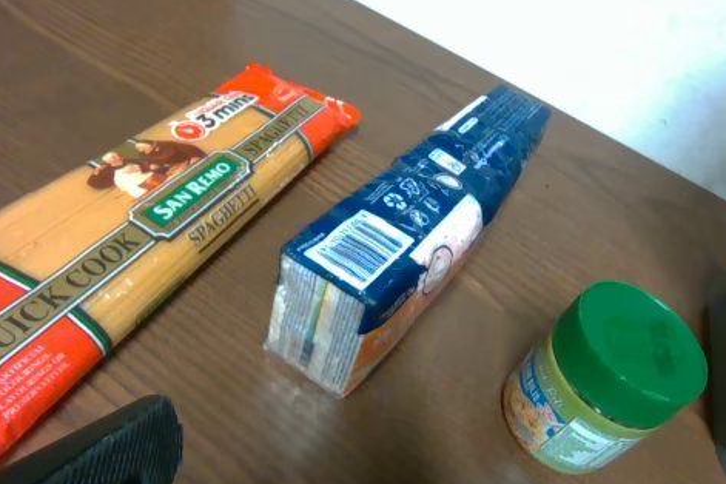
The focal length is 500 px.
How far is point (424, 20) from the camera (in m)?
0.60
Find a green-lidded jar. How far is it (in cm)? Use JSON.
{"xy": [600, 384], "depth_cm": 21.5}
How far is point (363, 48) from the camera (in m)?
0.53
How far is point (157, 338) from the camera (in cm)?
24.2
